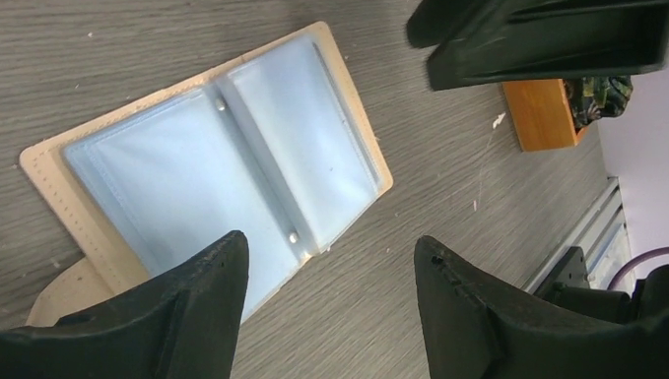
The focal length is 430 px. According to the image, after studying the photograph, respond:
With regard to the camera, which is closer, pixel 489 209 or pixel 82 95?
pixel 82 95

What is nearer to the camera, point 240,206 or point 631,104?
point 240,206

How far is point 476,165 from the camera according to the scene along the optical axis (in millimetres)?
345

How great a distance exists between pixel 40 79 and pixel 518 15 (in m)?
0.171

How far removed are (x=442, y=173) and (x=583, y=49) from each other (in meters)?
0.158

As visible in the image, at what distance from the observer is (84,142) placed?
150 millimetres

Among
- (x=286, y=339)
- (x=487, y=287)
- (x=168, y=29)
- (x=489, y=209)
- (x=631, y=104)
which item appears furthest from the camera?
(x=631, y=104)

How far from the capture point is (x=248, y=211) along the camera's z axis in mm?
193

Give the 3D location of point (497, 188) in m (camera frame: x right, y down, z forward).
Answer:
(0.140, -0.001, 0.366)

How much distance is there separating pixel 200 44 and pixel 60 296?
0.116 metres

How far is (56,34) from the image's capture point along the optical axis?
6.00 inches

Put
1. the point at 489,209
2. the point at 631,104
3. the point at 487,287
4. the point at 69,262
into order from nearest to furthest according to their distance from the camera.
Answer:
the point at 487,287, the point at 69,262, the point at 489,209, the point at 631,104

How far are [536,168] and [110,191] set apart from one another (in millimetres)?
395

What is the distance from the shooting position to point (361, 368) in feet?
0.797

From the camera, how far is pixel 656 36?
14.5cm

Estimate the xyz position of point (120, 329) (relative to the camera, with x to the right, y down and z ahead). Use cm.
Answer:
(-3.3, 2.1, 6.4)

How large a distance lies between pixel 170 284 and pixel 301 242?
0.393 feet

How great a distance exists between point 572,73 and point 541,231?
0.993ft

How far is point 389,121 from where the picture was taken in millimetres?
275

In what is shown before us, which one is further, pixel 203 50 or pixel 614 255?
pixel 614 255

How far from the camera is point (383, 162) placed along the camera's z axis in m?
0.266

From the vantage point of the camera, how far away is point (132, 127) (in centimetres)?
16.1

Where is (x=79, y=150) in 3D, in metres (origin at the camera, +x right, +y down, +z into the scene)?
(-0.089, -0.014, 0.148)
